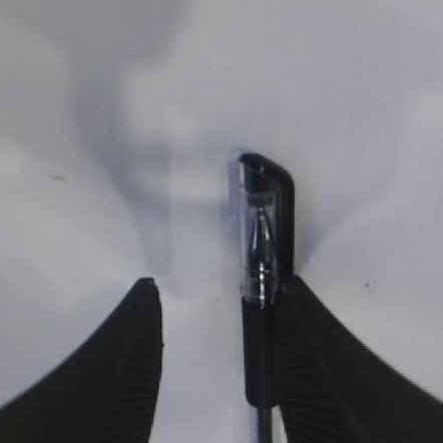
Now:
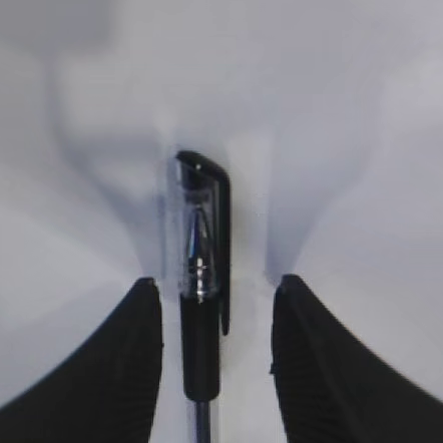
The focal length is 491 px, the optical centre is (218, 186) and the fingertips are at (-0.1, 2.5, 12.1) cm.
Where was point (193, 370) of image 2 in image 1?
[256, 376]
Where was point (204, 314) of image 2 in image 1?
[266, 319]
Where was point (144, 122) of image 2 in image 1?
[206, 126]
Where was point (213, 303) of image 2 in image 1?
[275, 308]
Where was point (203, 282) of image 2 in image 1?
[265, 287]
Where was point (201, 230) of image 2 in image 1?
[264, 233]
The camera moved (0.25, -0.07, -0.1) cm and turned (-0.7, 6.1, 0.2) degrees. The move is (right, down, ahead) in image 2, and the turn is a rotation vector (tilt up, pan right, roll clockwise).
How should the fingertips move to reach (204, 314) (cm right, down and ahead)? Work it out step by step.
In image 1: (266, 319)
Lens distortion: small
With the camera's turn undone = (266, 319) rotated by (0.7, -6.1, -0.2) degrees = (214, 312)
Shift in x = 214 - 204 = 10 px
Pixels from centre = 214 - 218 = -4 px
Depth = (focal length * move right - pixels from centre * move ahead) / shift = (491 * 0.25 - (-4) * (-0.1)) / 10 = (122.75 - 0.4) / 10 = 122.35 / 10 = 12.2 cm
Right of the camera = (x - centre x) * depth / focal length = (204 - 218) * 12.2 / 491 = -0.3 cm
Down from the camera = (y - centre y) * depth / focal length = (314 - 186) * 12.2 / 491 = 3.2 cm
Offset = (right, down, depth) - fingertips = (-0.3, 3.2, 12.2) - (-0.1, 2.5, 12.1) = (-0.2, 0.7, 0.1) cm
Between the fingers? yes
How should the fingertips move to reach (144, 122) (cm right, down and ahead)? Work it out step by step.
In image 1: (206, 126)
Lens distortion: small
With the camera's turn undone = (206, 126) rotated by (0.7, -6.1, -0.2) degrees = (153, 120)
Shift in x = 153 - 144 = 9 px, too small to triangulate
Depth: about 12.0 cm
Right of the camera = (x - centre x) * depth / focal length = (144 - 218) * 12.0 / 491 = -1.8 cm
Down from the camera = (y - centre y) * depth / focal length = (122 - 186) * 12.0 / 491 = -1.6 cm
Offset = (right, down, depth) - fingertips = (-1.8, -1.6, 12.0) - (-0.1, 2.5, 12.1) = (-1.7, -4.1, -0.1) cm
Between the fingers? no
